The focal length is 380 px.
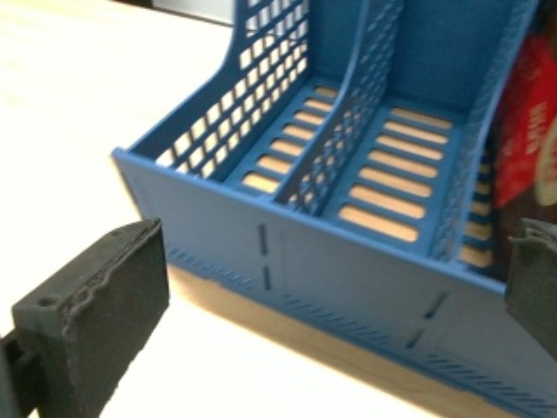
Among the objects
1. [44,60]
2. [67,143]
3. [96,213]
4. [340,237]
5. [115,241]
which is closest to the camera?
[115,241]

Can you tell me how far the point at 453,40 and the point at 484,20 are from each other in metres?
0.027

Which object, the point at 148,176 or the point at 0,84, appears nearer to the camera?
the point at 148,176

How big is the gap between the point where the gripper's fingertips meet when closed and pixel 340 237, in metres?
0.041

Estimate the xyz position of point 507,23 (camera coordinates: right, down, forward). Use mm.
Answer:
(167, -135, 263)

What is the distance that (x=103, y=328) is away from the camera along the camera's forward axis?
6.8 cm

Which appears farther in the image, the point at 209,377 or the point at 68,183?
the point at 68,183

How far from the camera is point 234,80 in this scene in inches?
10.47

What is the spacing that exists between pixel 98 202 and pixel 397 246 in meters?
0.226

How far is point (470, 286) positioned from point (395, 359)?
0.291ft

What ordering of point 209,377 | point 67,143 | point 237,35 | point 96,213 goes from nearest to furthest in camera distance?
point 209,377
point 237,35
point 96,213
point 67,143

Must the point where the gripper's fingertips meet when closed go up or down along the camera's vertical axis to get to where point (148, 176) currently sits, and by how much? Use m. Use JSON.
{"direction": "up", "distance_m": 0.022}

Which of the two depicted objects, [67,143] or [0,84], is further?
[0,84]

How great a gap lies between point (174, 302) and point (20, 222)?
142mm

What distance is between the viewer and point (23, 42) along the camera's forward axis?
472 mm

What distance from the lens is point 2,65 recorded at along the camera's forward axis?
43.9cm

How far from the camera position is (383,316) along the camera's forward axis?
7.03 inches

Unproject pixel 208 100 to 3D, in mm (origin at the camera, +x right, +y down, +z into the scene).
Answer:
(-45, -70, 245)

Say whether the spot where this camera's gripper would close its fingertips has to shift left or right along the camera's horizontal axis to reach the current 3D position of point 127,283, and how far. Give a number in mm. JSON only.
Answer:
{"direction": "left", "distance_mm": 46}

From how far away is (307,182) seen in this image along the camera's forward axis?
0.713 ft

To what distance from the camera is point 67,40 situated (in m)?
0.473

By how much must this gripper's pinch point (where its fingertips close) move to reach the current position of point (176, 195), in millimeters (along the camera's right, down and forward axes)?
(-66, -13, 77)

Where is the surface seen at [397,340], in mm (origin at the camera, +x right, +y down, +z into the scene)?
(61, 67, 188)

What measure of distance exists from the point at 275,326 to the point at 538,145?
0.566 ft

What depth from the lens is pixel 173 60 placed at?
43.8 cm

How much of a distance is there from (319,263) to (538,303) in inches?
4.05

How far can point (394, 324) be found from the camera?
7.05 inches
